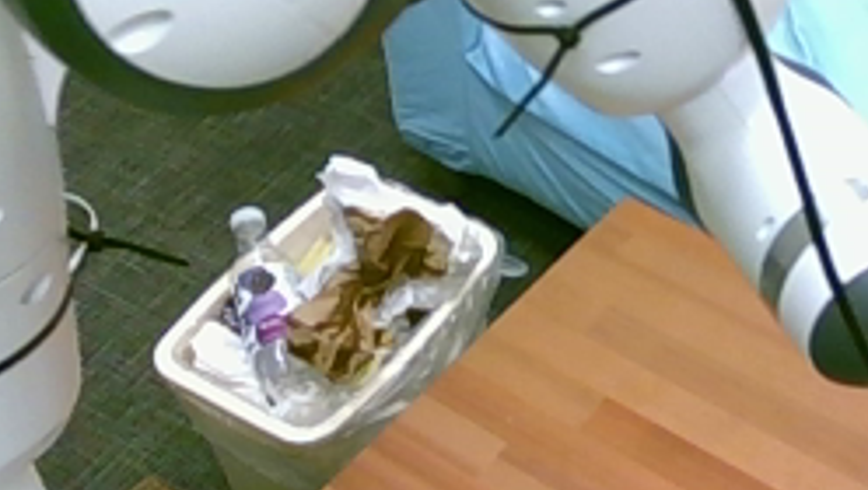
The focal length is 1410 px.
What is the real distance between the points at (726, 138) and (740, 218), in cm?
4.1
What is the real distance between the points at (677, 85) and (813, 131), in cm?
23.3
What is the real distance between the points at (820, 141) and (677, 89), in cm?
22.7
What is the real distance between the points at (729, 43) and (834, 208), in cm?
20.6
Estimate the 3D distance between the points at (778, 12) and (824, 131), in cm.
22.7
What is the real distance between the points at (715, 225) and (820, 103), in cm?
8.2
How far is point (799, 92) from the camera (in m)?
0.711
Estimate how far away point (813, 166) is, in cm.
68.5
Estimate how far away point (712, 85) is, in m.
0.486
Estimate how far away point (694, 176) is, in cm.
72.5
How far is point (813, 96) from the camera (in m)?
0.721
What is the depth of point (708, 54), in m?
0.474
